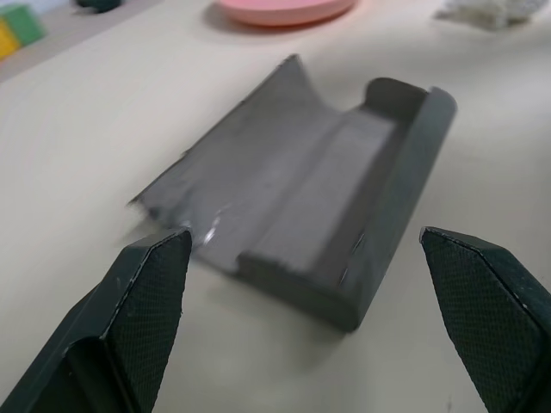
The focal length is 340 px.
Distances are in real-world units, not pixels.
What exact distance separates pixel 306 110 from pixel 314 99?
0.048 ft

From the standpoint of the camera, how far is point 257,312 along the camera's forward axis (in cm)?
14.9

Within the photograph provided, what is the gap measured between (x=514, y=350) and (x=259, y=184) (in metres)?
0.159

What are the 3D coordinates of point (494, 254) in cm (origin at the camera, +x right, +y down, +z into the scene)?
(4.8, 1.0, 7.4)

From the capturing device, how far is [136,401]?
6.3cm

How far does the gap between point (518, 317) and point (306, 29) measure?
0.358 metres

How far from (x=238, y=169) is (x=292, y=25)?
23.1cm

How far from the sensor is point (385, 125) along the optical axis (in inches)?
8.96

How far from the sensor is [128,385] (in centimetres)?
6.1

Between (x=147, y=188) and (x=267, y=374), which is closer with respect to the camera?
(x=267, y=374)

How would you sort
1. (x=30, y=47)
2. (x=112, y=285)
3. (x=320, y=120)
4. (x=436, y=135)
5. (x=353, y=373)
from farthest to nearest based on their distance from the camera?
1. (x=30, y=47)
2. (x=320, y=120)
3. (x=436, y=135)
4. (x=353, y=373)
5. (x=112, y=285)

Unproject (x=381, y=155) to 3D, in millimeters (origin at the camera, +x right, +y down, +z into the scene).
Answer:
(65, -33, 209)

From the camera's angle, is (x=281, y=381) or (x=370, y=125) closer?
(x=281, y=381)

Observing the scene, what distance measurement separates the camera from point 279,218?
187mm

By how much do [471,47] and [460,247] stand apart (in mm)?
276

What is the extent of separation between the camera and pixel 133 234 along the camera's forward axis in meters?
0.190

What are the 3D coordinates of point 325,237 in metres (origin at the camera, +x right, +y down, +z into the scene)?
(0.025, 0.014, 0.174)

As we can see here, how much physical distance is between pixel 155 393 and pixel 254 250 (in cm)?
10.6

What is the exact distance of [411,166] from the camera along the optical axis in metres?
0.164

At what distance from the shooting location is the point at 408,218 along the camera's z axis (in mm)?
160

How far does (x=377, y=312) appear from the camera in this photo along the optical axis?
13.9 cm

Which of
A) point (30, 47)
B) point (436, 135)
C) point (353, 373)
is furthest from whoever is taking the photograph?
point (30, 47)
